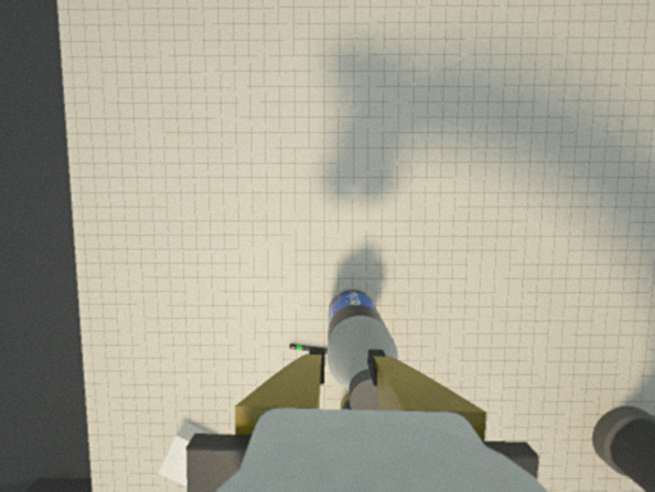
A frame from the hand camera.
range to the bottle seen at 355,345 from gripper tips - 3.1 inches
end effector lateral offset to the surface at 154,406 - 10.0 inches left
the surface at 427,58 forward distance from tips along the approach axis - 8.9 inches
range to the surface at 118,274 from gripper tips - 14.6 inches
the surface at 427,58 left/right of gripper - Right
